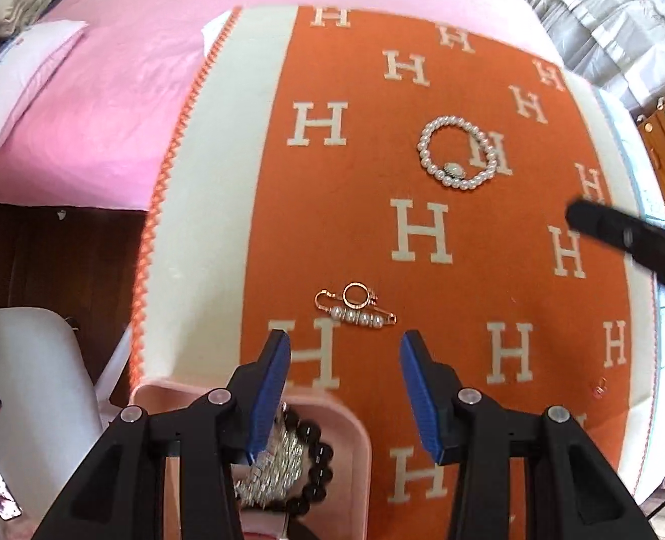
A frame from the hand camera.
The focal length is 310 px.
Query: What's the straight distance from pixel (495, 187) over to pixel (430, 6)?
a: 0.223 metres b: 0.637 metres c: 0.377 metres d: 0.132 metres
Result: b: 0.637 metres
Query: What's the straight distance from pixel (399, 245) over to pixel (547, 41)?
a: 4.559 metres b: 9.968 metres c: 2.085 metres d: 0.954 metres
Result: d: 0.954 metres
Query: What's the straight distance from pixel (365, 291) over to pixel (593, 307)?
a: 0.544 metres b: 1.181 metres c: 0.251 metres d: 2.563 metres
Result: c: 0.251 metres
Query: From where the camera sits, does pixel (365, 291) lie nearer than pixel (430, 6)?
a: Yes b: No
Result: a: Yes
Query: What's the depth of pixel (547, 41) in this frame?
a: 0.086 metres b: 0.303 metres c: 0.161 metres d: 0.570 metres
Result: d: 0.570 metres
Query: Estimate how far from the lens pixel (495, 187) is.
a: 0.534 metres b: 0.257 metres c: 0.123 metres d: 0.059 metres
Result: b: 0.257 metres
Query: Estimate the distance between the camera and pixel (593, 307).
a: 0.366 metres b: 0.157 metres c: 0.240 metres
Result: c: 0.240 metres
